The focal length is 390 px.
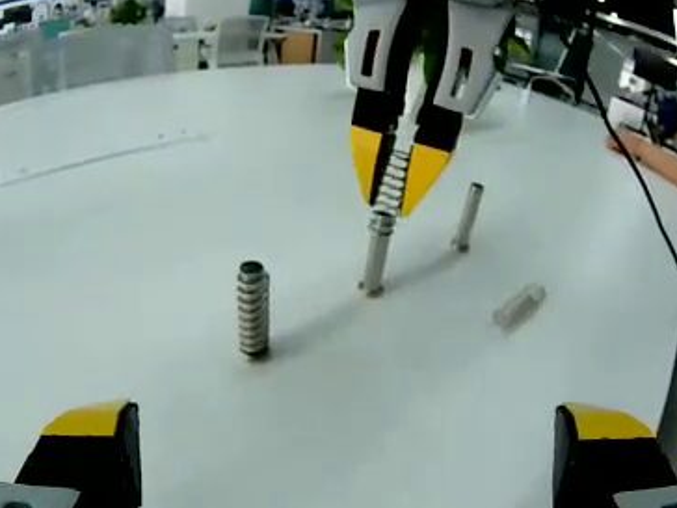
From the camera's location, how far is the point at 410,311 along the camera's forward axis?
0.817ft

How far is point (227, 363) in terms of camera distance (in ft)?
0.648

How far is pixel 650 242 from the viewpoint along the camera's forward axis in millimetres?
388

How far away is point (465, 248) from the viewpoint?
1.060 ft

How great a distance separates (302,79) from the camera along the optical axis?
952 millimetres

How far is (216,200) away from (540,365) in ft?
0.973

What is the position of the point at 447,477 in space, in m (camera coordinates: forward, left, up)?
(0.154, -0.049, -0.102)

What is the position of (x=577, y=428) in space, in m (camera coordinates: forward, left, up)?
(0.084, -0.064, -0.047)

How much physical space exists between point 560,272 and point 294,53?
4267mm

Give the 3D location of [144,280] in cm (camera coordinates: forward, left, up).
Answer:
(24.4, 13.1, -1.8)

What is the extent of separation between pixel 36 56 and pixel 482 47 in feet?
3.711

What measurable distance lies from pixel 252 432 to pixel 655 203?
0.712 metres

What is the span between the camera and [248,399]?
0.596ft

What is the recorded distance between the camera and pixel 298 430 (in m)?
0.170

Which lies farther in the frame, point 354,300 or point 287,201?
point 287,201

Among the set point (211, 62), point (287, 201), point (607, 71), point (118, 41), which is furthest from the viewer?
point (607, 71)

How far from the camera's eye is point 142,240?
280 mm

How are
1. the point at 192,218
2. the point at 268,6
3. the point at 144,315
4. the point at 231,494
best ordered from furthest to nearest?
the point at 268,6 > the point at 192,218 > the point at 144,315 > the point at 231,494

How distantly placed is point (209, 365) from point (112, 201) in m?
0.223

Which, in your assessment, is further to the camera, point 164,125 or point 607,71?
point 607,71

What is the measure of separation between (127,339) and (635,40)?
6550mm

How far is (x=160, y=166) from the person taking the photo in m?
0.402

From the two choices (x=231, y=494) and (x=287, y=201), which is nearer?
(x=231, y=494)
